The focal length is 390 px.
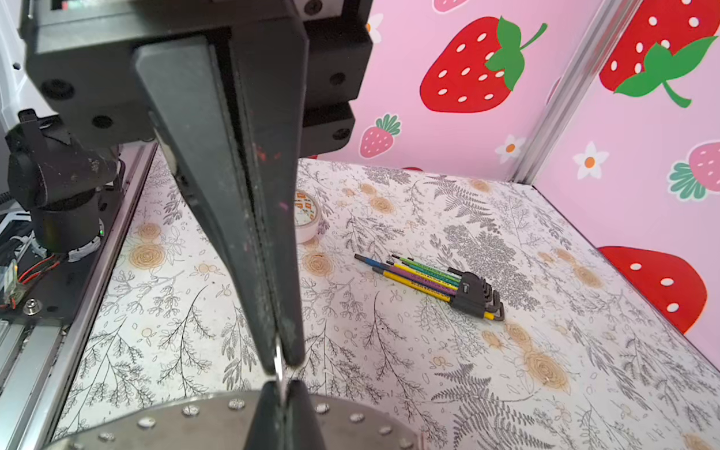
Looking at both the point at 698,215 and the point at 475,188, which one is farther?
the point at 475,188

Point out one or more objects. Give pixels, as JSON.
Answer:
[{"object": "keyring", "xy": [279, 362]}]

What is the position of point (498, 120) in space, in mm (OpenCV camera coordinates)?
(261, -195, 809)

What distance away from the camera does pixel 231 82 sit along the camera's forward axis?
0.328 ft

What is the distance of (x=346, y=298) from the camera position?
0.462 metres

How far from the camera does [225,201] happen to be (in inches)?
3.50

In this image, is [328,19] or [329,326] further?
[329,326]

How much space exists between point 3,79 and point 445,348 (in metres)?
0.484

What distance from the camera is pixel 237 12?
0.095m

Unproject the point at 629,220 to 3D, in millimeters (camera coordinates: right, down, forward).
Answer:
(411, -13, 708)

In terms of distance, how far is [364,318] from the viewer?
0.450 m

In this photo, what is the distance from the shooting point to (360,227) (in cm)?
57.4

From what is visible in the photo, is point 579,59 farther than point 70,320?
Yes

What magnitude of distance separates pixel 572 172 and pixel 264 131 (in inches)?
32.15

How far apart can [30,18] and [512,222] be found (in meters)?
0.707

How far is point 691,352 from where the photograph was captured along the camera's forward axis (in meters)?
0.587

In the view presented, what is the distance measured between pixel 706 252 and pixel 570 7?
39.9cm

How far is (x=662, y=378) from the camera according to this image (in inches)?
20.92
